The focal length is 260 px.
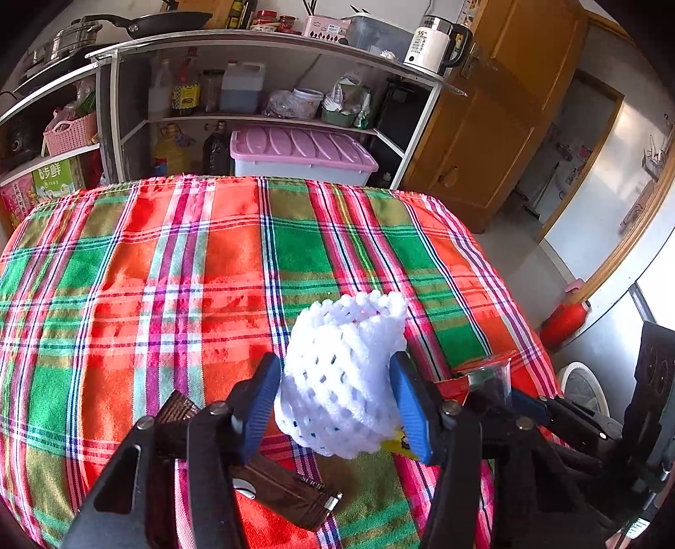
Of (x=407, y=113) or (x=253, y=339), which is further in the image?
(x=407, y=113)

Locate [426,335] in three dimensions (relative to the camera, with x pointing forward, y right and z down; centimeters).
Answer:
(18.0, 6.8, 3.3)

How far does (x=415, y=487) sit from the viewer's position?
0.358ft

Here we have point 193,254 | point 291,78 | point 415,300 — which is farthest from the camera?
point 291,78

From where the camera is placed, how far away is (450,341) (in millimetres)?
182

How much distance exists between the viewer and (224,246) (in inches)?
6.94

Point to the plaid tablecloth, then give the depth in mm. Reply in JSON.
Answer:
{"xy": [169, 275], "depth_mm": 150}

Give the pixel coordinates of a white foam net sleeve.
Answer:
(342, 372)

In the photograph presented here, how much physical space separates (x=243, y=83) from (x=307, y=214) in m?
0.873

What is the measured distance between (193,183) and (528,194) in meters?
3.703

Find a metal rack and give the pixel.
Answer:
(274, 42)

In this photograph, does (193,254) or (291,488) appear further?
(193,254)

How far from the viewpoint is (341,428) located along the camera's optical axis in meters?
0.096

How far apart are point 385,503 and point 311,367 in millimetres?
87

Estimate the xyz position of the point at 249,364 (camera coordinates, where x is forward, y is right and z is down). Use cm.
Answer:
(13.2, -4.6, 4.0)

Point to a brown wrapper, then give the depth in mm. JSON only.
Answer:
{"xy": [283, 486], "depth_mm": 89}

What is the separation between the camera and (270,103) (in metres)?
0.791

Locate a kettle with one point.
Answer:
(435,47)

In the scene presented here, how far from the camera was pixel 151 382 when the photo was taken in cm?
10.7

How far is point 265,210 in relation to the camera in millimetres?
209

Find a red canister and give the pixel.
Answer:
(565, 321)

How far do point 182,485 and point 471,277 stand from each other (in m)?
0.288

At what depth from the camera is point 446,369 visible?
16.5 cm
